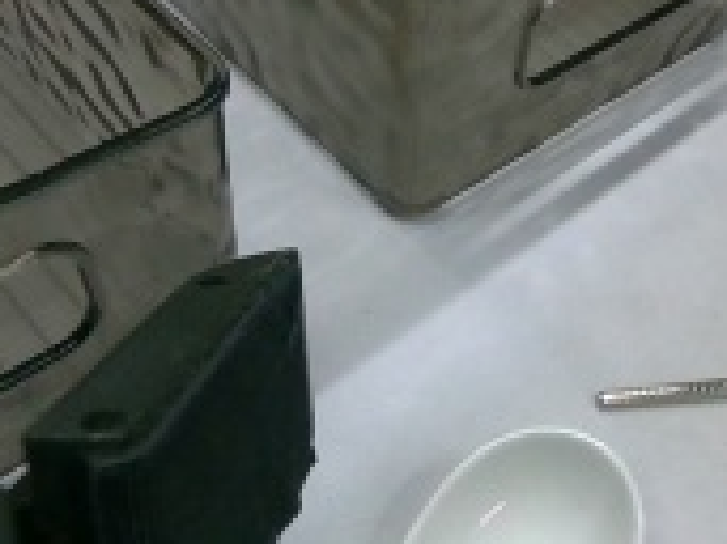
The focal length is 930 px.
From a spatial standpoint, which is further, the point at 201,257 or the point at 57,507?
the point at 201,257

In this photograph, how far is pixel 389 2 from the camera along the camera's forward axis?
0.647ft

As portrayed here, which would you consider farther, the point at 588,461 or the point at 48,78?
the point at 48,78

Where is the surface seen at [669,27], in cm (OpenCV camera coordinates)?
(9.2, -7.5, 26.7)

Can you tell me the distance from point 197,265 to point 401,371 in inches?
2.16

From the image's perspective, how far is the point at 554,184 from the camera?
0.260 metres

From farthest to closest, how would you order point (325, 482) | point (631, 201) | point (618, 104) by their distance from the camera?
1. point (618, 104)
2. point (631, 201)
3. point (325, 482)

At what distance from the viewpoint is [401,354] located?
227 mm

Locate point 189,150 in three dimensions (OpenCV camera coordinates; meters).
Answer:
(-0.029, -0.021, 0.171)

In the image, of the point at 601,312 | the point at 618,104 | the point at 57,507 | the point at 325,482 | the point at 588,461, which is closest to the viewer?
the point at 57,507

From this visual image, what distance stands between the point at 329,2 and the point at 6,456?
11.7cm

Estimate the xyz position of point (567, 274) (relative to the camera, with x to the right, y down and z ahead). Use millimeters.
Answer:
(54, 1, 241)

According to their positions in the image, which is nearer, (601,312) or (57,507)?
(57,507)

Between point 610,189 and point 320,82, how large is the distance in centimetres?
8.6

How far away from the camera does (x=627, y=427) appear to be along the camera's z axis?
0.214 meters

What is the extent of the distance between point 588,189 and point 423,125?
0.211ft

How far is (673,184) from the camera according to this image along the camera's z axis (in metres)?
0.260

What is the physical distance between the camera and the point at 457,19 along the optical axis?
0.648 feet

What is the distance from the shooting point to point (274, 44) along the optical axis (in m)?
0.253

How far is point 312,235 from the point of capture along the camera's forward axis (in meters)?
0.248

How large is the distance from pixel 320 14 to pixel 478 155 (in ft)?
0.180

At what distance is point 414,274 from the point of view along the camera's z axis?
24.1 cm

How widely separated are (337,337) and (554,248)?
0.063m
